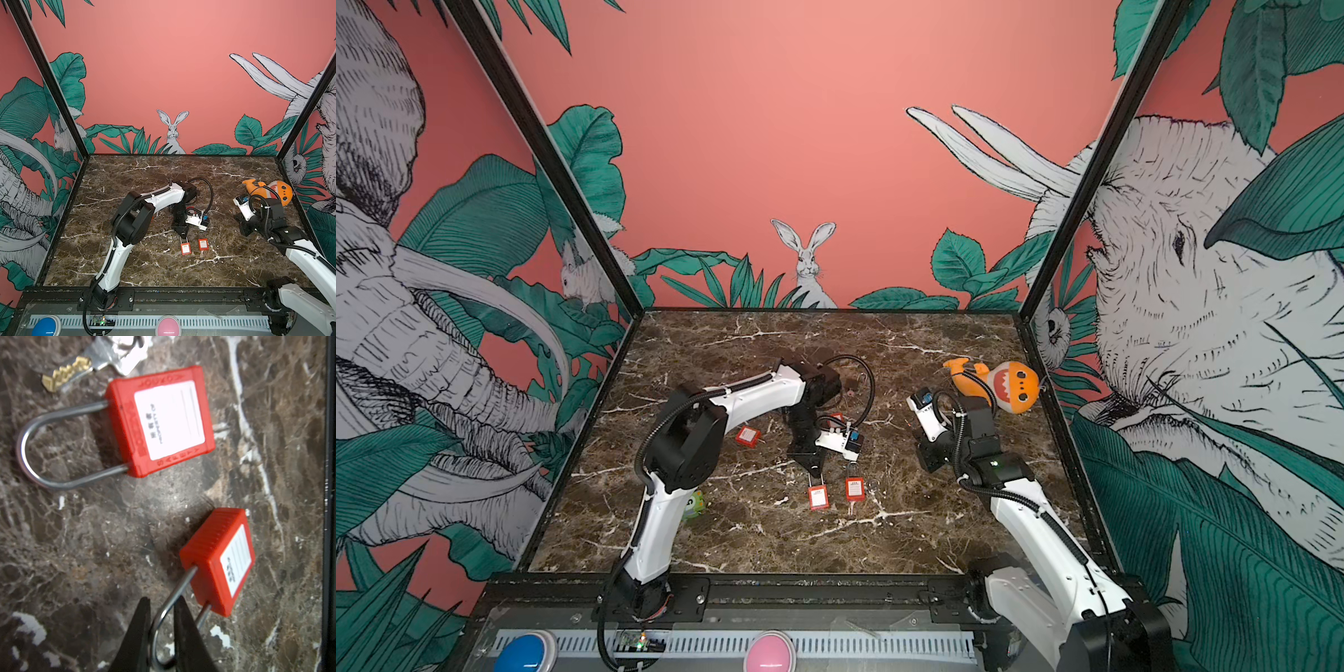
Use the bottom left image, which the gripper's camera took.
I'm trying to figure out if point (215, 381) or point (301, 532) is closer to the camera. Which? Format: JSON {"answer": "point (215, 381)"}
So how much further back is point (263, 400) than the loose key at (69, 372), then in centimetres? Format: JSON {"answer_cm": 5.4}
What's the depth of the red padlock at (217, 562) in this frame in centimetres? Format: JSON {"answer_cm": 9.9}
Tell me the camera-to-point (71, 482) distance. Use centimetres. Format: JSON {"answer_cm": 8.2}
